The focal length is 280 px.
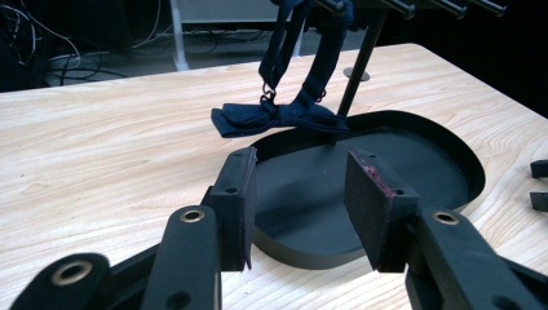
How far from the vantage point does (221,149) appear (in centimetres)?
33.4

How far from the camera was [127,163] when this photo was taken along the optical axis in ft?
0.989

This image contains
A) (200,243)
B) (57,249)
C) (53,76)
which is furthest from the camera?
(53,76)

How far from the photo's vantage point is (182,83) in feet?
1.375

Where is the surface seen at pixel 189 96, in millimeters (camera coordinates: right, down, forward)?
(-121, -84, 399)

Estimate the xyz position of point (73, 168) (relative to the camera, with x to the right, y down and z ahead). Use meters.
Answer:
(-0.208, 0.014, 0.288)

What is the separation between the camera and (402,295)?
9.43 inches

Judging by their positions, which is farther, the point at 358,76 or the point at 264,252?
the point at 358,76

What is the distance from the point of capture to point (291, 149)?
13.41 inches

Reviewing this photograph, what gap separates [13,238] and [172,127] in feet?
0.594

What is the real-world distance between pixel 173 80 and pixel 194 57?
141.6 cm

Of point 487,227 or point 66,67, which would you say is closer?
point 487,227

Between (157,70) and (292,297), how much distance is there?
162.2 cm

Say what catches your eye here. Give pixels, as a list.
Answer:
- bow tie [278,118]

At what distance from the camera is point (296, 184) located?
308 mm

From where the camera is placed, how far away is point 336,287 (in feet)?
0.779

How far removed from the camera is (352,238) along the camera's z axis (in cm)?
27.0

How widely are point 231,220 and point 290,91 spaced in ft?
1.271
